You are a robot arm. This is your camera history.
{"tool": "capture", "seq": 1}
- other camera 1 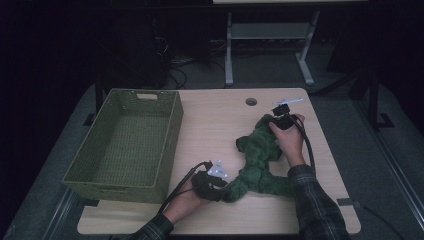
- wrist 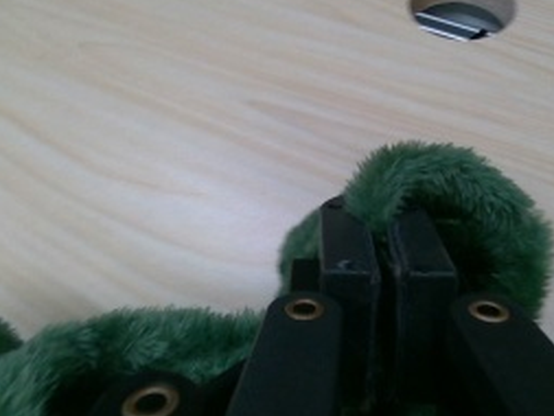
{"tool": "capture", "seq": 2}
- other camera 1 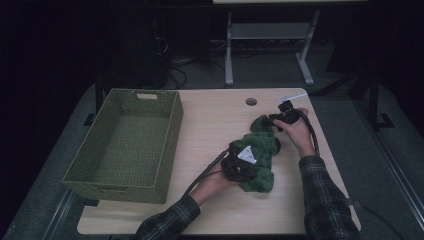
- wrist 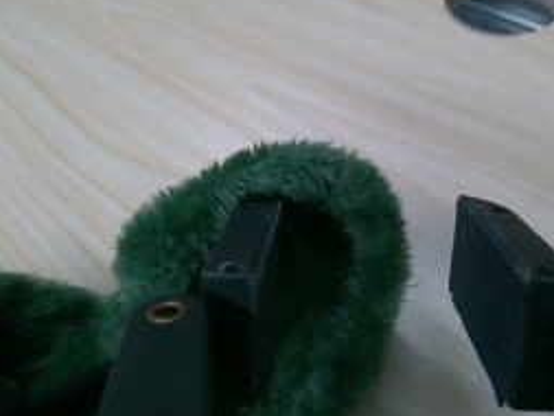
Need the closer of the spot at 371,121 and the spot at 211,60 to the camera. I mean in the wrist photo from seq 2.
The spot at 371,121.
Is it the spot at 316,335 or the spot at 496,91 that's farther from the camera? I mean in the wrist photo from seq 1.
The spot at 496,91.
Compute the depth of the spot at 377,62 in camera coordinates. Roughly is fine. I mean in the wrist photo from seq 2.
About 18 cm.
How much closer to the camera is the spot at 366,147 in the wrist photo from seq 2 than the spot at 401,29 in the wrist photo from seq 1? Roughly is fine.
5 cm.
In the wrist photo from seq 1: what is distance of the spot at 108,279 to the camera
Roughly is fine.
About 17 cm.
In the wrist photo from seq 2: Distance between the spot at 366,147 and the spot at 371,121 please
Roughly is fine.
About 1 cm.
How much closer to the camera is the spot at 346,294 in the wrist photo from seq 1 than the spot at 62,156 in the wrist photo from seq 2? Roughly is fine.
12 cm.
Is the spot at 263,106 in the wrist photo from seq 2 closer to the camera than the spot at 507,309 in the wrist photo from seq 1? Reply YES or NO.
NO.
